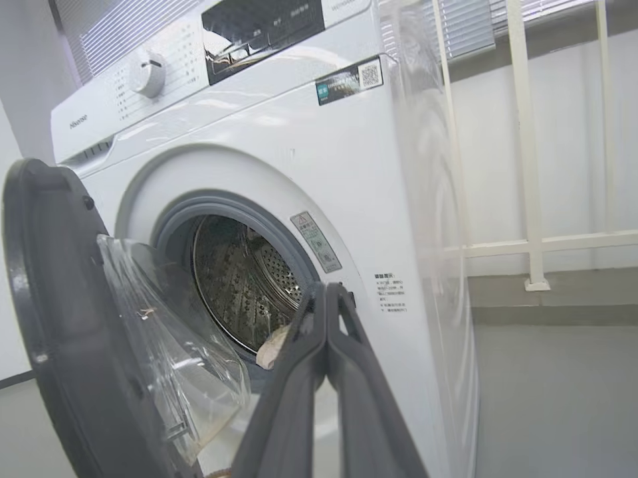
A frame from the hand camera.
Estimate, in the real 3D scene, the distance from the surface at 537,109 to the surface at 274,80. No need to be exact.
about 90cm
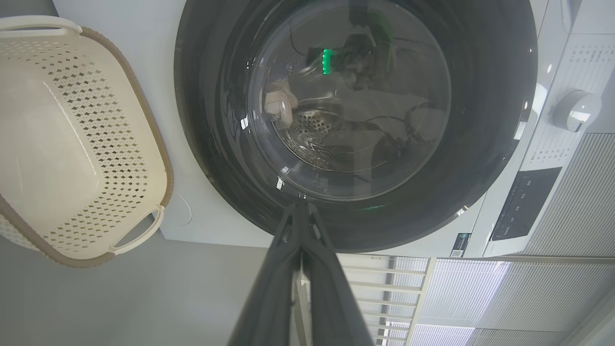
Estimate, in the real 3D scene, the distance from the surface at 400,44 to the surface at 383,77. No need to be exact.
about 5cm
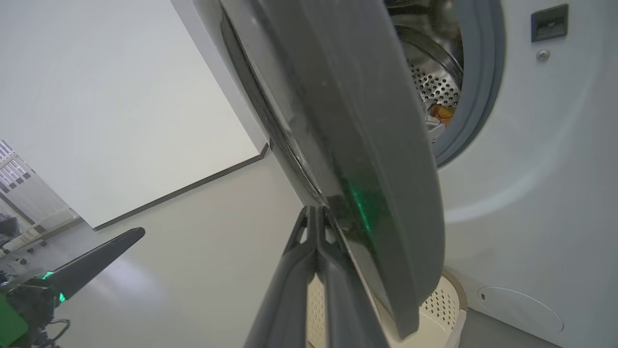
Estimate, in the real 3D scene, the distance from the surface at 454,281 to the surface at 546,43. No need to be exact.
about 32cm
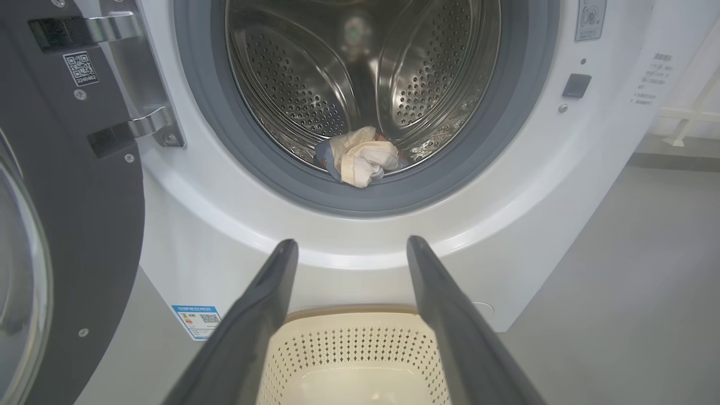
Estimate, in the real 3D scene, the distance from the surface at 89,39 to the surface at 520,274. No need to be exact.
about 52cm
